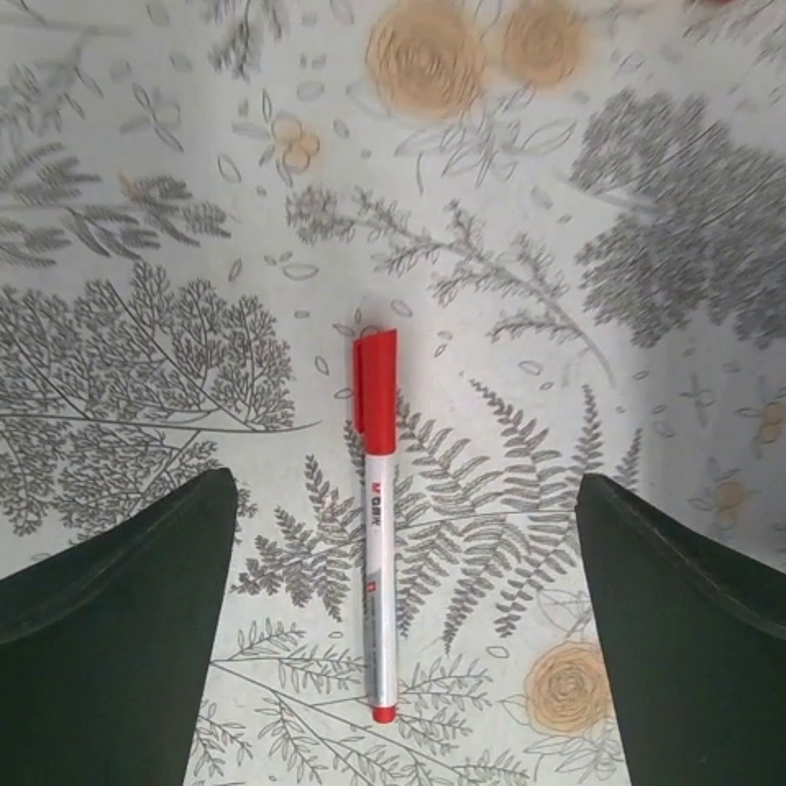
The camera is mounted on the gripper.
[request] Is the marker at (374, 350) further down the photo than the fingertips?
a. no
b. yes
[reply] a. no
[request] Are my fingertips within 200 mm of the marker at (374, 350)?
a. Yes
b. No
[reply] a. Yes
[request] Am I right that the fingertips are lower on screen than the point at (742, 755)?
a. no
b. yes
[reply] a. no
